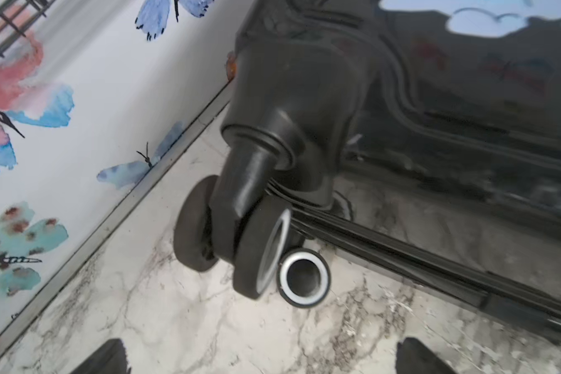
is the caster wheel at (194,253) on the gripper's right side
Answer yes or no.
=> no
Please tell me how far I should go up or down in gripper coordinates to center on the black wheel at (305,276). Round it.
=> Go 12 cm down.
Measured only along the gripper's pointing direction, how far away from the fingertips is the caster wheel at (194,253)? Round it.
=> Approximately 6 cm.
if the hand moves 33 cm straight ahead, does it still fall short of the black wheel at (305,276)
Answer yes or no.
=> no
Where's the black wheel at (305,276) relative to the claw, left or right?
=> Right, as far as I can tell.
